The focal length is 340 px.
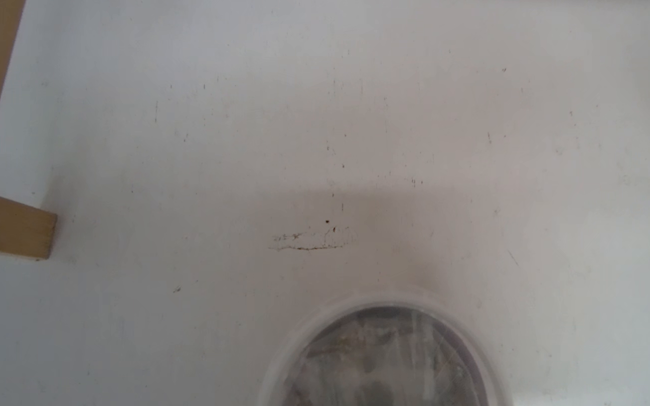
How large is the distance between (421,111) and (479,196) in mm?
49

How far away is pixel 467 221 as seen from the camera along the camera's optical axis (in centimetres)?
14.8

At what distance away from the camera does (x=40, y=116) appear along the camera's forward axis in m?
0.18

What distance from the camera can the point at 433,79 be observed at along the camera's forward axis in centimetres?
16.9

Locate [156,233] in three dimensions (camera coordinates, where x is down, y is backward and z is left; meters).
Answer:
(0.014, -0.162, 0.070)

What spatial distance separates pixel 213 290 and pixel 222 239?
0.02 meters

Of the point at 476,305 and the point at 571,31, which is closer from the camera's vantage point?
the point at 476,305

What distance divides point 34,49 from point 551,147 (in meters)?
0.25

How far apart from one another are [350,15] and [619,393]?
0.692 ft

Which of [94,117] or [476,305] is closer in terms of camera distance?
[476,305]

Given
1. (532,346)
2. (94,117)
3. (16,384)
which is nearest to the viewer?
(532,346)

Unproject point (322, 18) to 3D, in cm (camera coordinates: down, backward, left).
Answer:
(-8.8, -18.4, -0.1)

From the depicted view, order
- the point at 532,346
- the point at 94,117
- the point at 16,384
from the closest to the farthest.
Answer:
the point at 532,346 < the point at 16,384 < the point at 94,117

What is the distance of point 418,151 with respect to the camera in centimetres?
15.9

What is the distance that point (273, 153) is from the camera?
16.6cm

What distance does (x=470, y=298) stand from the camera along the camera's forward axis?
0.14m

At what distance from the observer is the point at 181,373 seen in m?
0.14

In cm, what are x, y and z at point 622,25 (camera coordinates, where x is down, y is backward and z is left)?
(-9.4, -16.9, -16.5)

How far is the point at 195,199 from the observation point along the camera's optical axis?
0.538 ft

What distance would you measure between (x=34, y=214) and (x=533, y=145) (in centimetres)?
22.0

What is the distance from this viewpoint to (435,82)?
6.65 inches

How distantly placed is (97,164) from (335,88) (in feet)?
0.37

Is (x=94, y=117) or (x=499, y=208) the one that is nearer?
(x=499, y=208)
